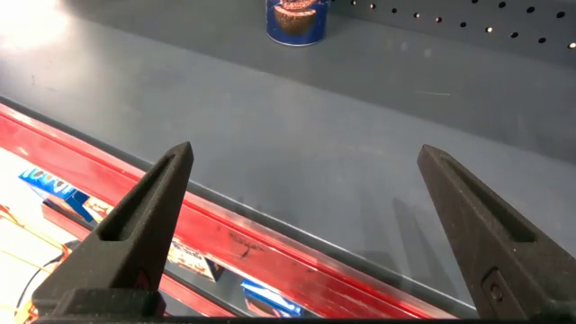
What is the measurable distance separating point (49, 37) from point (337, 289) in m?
0.366

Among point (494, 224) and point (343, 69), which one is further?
point (343, 69)

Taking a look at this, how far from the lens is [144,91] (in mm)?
244

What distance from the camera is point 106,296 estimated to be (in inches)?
2.37

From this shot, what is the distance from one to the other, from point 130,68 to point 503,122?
0.312 metres

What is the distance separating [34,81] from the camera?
0.253 metres

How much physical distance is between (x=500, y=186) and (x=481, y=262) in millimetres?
135

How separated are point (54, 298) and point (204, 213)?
117mm

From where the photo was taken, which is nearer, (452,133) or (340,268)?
(340,268)

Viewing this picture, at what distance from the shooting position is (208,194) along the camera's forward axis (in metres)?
0.182

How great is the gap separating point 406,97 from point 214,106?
0.152 meters

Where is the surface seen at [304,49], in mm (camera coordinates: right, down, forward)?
(17, -106, 279)

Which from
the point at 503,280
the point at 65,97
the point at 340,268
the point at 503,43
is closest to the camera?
the point at 503,280

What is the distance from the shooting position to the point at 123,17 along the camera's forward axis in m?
0.324

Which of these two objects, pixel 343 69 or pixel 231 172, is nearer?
pixel 231 172

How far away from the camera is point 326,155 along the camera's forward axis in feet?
0.649

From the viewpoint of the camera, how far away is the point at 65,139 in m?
0.209

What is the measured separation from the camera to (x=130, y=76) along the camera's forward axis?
25.7 centimetres

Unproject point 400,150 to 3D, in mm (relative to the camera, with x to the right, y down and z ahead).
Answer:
(77, -7, 199)

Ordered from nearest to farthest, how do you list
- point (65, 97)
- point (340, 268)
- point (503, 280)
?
point (503, 280) → point (340, 268) → point (65, 97)

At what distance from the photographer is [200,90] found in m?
0.244

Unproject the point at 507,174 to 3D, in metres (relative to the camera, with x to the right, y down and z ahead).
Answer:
(0.146, 0.008, 0.193)

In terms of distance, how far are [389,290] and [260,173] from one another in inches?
3.90
